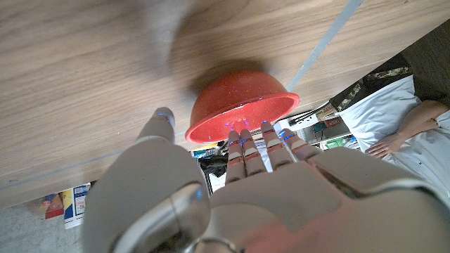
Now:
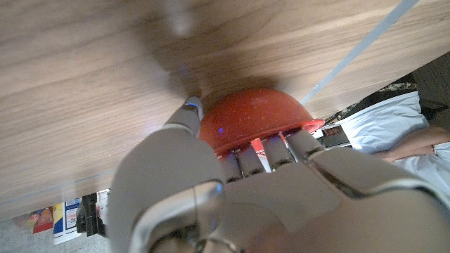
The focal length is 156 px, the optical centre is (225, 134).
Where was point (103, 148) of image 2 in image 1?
[113, 124]
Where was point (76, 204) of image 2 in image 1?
[84, 192]
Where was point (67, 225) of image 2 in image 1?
[76, 211]
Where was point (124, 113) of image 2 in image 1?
[132, 87]
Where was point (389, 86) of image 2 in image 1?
[389, 72]
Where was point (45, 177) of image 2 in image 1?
[62, 153]
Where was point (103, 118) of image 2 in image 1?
[115, 91]
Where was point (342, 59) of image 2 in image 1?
[320, 39]
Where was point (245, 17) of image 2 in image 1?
[227, 0]
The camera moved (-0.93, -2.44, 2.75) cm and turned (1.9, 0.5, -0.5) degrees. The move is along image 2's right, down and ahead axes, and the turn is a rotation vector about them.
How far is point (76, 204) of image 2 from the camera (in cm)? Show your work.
Same point in image 1: (84, 192)
Lens distortion: small, but non-square pixels can throw off triangulation
Depth ≈ 85.5 cm
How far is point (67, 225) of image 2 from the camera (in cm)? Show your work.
Same point in image 1: (76, 211)
Lens distortion: small, but non-square pixels can throw off triangulation
Depth ≈ 81.1 cm
